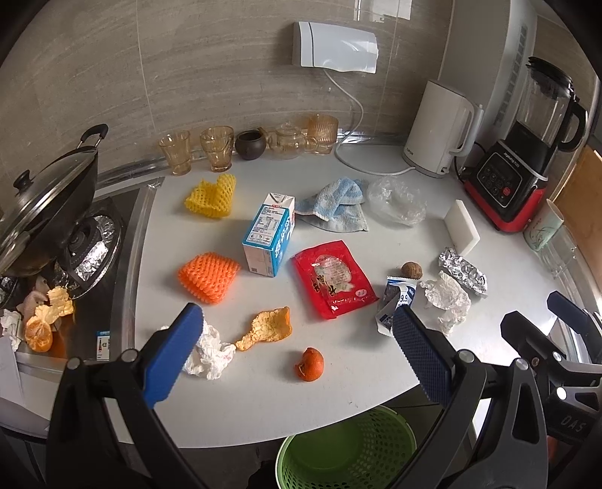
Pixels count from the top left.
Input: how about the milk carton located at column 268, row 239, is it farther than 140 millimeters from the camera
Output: Yes
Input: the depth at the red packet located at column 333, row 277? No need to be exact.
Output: ~325 millimeters
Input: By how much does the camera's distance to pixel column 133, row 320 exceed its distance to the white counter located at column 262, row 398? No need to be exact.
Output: ~40 millimeters
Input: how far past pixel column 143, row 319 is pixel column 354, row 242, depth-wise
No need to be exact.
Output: ~109 millimeters
